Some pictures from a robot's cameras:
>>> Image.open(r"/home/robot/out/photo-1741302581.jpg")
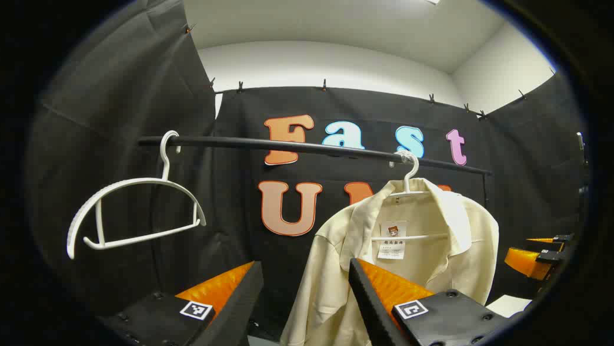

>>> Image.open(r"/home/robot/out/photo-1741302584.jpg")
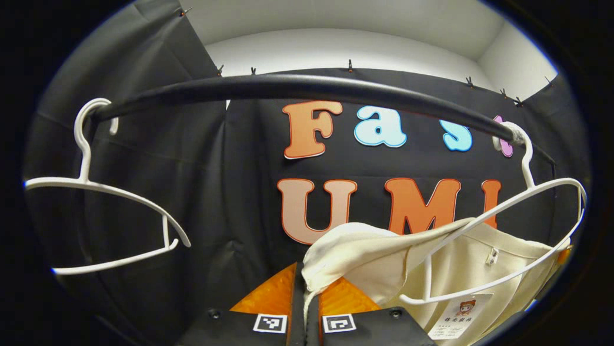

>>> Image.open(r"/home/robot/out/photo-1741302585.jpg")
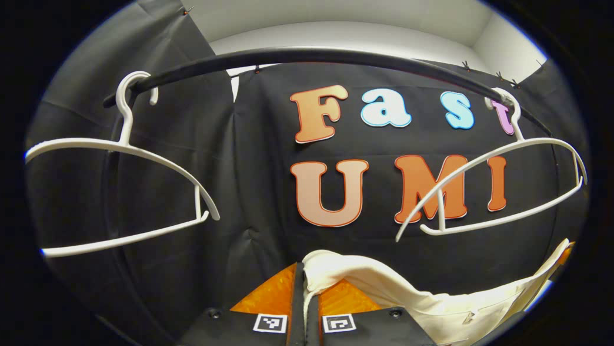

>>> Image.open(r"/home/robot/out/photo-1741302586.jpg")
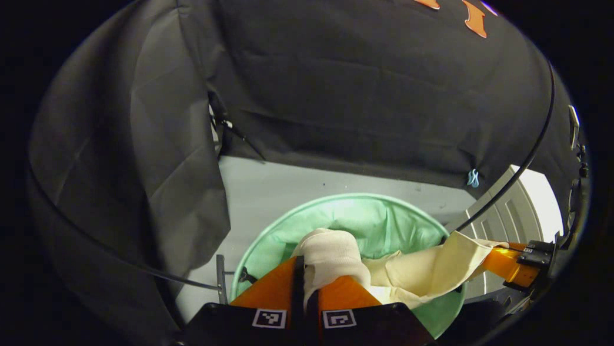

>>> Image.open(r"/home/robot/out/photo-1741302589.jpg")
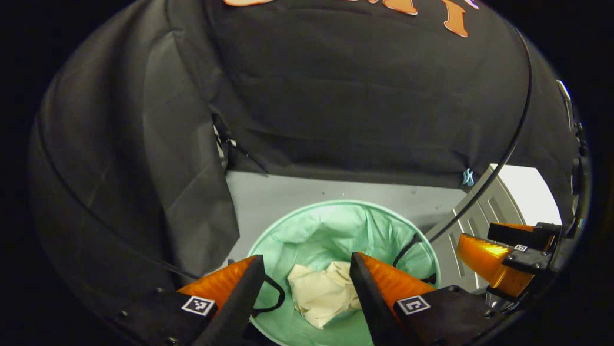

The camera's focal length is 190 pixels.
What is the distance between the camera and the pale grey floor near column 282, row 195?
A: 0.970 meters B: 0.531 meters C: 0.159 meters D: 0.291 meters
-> A: 0.970 meters
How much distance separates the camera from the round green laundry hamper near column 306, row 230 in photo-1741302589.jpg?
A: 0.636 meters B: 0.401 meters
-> B: 0.401 meters
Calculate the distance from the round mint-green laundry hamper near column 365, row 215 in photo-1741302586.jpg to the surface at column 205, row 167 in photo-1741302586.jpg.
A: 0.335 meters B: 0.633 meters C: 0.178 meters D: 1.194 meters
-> B: 0.633 meters
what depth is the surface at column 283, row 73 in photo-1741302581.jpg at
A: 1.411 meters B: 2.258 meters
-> A: 1.411 meters
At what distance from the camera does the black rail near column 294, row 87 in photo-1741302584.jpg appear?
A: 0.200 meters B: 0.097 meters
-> B: 0.097 meters
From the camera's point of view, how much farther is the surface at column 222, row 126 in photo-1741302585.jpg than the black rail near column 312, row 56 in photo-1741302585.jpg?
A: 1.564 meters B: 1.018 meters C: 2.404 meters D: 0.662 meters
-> D: 0.662 meters
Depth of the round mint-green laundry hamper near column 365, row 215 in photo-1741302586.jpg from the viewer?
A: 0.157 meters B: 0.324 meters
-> B: 0.324 meters
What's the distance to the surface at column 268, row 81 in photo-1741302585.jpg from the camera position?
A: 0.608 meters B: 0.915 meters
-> B: 0.915 meters
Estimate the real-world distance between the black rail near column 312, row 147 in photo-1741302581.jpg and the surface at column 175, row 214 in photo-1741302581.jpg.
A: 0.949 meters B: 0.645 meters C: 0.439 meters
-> B: 0.645 meters
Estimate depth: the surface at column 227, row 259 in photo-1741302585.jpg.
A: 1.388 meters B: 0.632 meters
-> B: 0.632 meters
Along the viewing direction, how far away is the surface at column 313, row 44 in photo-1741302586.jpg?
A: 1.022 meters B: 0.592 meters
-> B: 0.592 meters
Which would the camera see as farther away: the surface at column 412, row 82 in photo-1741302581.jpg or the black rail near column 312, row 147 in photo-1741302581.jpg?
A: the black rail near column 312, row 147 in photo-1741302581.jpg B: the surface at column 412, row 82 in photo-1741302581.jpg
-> B: the surface at column 412, row 82 in photo-1741302581.jpg
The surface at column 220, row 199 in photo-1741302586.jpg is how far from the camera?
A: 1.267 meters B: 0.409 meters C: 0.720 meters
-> C: 0.720 meters
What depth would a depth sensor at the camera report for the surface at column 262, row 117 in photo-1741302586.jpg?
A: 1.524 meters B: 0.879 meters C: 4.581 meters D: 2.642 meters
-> B: 0.879 meters
